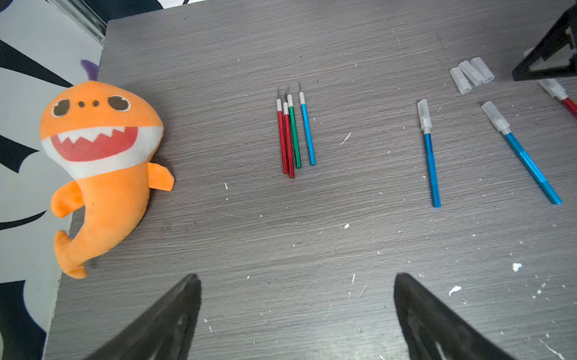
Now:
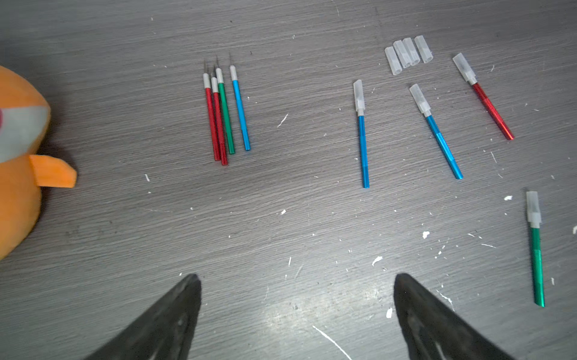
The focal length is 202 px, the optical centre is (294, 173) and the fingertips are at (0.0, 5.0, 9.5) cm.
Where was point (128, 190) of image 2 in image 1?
[211, 195]
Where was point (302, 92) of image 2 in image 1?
[364, 112]
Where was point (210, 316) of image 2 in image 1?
[272, 325]
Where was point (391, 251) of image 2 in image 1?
[472, 282]
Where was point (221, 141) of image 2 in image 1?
[290, 156]
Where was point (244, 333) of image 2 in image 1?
[305, 349]
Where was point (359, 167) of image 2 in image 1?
[428, 185]
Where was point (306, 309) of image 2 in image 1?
[372, 335]
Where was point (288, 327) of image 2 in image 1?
[352, 352]
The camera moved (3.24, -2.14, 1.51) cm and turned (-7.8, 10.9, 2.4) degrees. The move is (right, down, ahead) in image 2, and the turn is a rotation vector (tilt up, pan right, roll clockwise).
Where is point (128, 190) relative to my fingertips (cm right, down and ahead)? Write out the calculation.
In image 1: (211, 195)
Lens distortion: small
With the camera's turn undone = (211, 195) rotated by (7.8, -10.9, -2.4) degrees = (163, 173)
Shift in x = 163 - 128 = 35 px
Pixels from centre = 163 - 294 = -131 px
Depth = (focal length * move right - pixels from centre * move ahead) / shift = (202 * 3.24 - (-131) * 1.51) / 35 = (654.48 - (-197.81)) / 35 = 852.29 / 35 = 24.4 cm
Right of the camera = (x - centre x) * depth / focal length = (128 - 294) * 24.4 / 202 = -20.1 cm
Down from the camera = (y - centre y) * depth / focal length = (190 - 173) * 24.4 / 202 = 2.1 cm
From the fingertips = (right, down, depth) - fingertips = (-20.1, 2.1, 24.4) - (0.0, 5.0, 9.5) = (-20.1, -2.9, 14.9) cm
Between the fingers? no
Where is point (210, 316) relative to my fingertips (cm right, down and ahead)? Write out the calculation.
In image 1: (272, 325)
Lens distortion: small
With the camera's turn undone = (272, 325) rotated by (7.8, -10.9, -2.4) degrees = (241, 291)
Shift in x = 241 - 210 = 31 px
Pixels from centre = 241 - 294 = -53 px
Depth = (focal length * move right - pixels from centre * move ahead) / shift = (202 * 3.24 - (-53) * 1.51) / 31 = (654.48 - (-80.03)) / 31 = 734.51 / 31 = 23.7 cm
Right of the camera ~ -9.9 cm
Down from the camera ~ 15.8 cm
From the fingertips = (right, down, depth) - fingertips = (-9.9, 15.8, 23.7) - (0.0, 5.0, 9.5) = (-9.9, 10.8, 14.2) cm
Between the fingers? no
